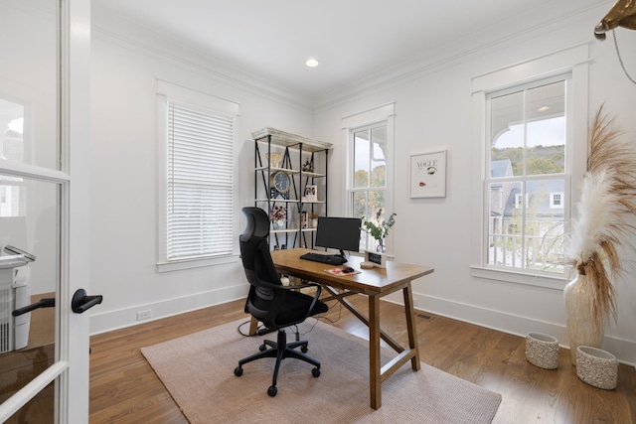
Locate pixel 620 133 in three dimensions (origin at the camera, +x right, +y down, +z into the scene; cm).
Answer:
(244, -63, 224)

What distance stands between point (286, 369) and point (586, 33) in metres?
3.75

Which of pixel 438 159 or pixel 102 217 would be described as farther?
pixel 438 159

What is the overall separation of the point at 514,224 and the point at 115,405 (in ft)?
11.9

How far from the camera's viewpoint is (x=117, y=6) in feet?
8.54

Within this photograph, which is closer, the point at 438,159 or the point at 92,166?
the point at 92,166

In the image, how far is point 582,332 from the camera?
212 cm

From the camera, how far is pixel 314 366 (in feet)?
6.98

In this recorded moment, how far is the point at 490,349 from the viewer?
96.3 inches

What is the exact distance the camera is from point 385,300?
12.3 feet

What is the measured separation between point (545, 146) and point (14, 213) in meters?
3.60

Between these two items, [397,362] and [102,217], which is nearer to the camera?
[397,362]

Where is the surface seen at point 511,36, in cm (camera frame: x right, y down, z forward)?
(193, -176, 277)

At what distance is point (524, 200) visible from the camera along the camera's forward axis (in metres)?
2.77

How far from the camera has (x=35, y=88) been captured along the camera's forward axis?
726 millimetres

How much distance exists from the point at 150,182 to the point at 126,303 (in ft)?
4.23

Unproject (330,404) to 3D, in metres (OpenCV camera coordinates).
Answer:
(0.08, 1.20, 1.73)

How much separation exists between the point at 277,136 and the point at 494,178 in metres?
2.62

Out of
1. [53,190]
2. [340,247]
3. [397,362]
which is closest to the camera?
[53,190]

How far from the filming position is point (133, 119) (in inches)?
114

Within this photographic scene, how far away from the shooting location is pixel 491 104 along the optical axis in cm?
300

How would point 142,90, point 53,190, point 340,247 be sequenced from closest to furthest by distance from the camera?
1. point 53,190
2. point 340,247
3. point 142,90

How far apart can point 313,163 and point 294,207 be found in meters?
0.86
